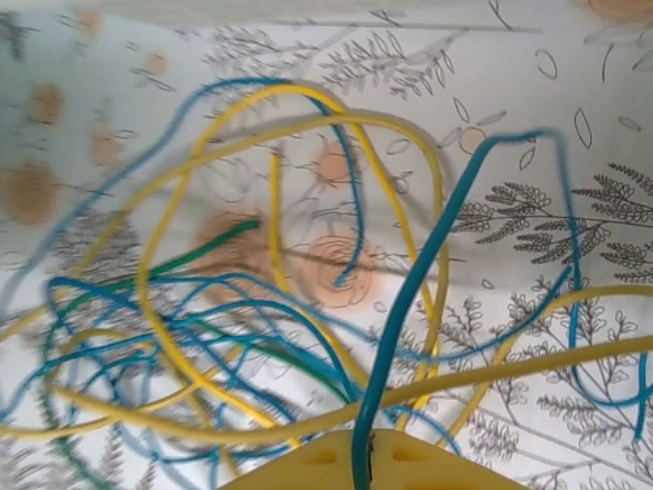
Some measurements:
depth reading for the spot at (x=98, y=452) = 21 centimetres
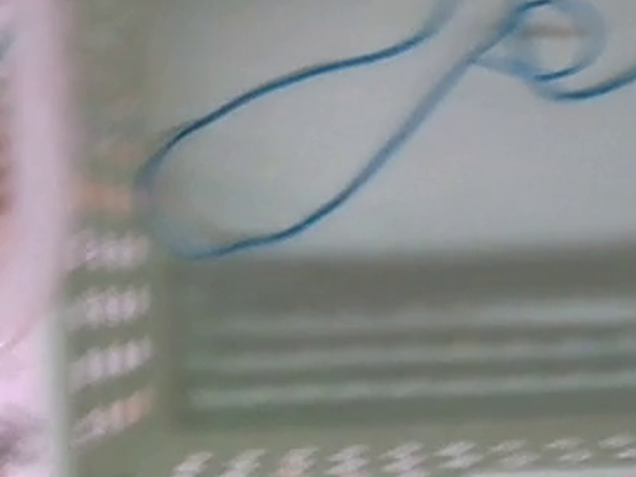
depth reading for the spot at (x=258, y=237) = 29 centimetres
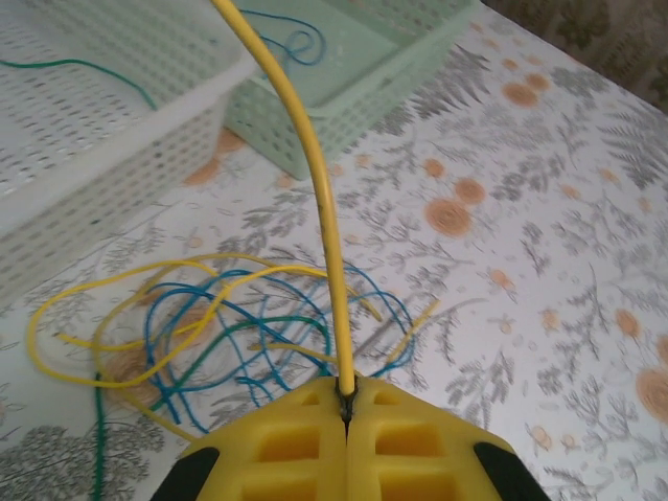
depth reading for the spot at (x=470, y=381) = 27 centimetres
